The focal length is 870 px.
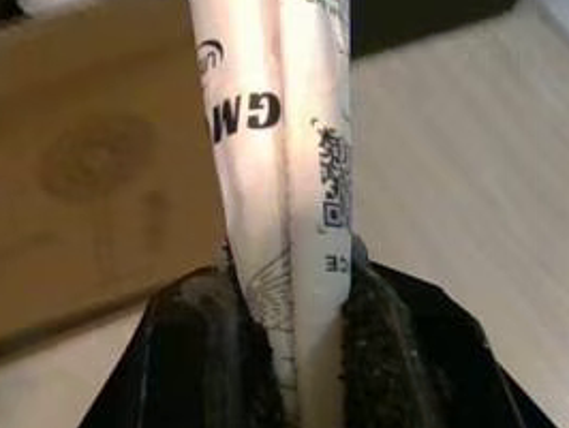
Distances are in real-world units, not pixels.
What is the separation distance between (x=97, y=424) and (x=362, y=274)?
0.095 feet

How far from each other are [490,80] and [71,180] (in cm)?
57.0

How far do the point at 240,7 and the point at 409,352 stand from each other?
0.038 metres

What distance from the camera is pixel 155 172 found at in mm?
665

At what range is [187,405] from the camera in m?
0.067

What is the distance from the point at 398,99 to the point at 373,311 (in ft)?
3.029

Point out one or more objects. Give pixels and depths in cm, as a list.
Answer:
- white printed paper tube [264, 35]: 8.6 cm

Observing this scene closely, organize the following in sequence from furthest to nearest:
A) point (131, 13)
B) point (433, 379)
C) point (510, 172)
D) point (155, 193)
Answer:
point (510, 172), point (155, 193), point (131, 13), point (433, 379)

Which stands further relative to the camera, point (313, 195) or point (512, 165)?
point (512, 165)

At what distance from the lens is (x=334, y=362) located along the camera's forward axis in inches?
3.17

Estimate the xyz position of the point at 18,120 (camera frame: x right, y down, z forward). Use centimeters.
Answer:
(-16.8, -5.9, 53.4)

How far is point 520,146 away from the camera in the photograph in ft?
3.167

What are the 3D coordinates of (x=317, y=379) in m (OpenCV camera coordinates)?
(0.003, 0.015, 0.080)

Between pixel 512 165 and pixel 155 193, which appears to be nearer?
pixel 155 193

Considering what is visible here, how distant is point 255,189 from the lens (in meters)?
0.083

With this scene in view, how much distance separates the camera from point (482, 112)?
3.240 feet

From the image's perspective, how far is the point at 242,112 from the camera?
0.279ft

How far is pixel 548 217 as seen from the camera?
91.6 centimetres
